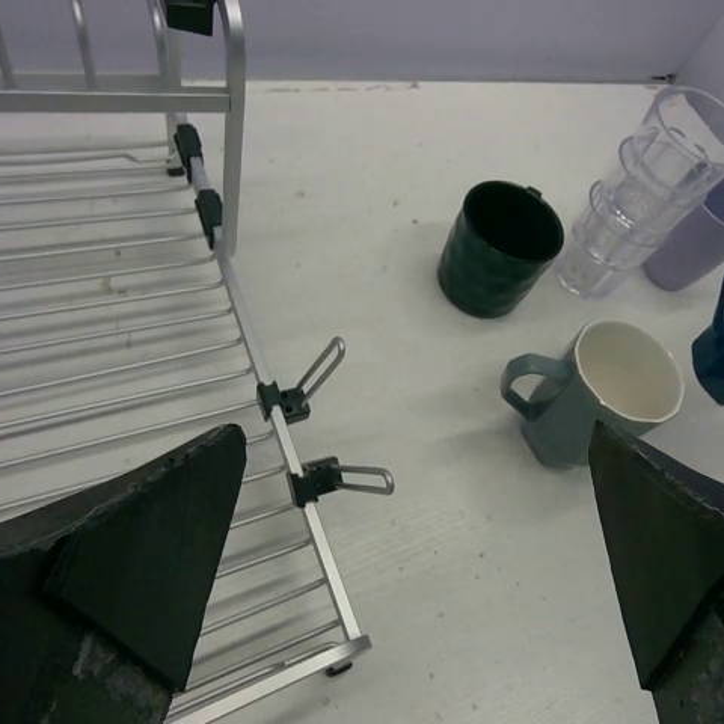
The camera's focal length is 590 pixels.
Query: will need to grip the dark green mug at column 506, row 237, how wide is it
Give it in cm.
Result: 8.1 centimeters.
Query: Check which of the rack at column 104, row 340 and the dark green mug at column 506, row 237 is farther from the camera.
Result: The dark green mug.
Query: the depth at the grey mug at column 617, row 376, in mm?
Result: 428 millimeters.
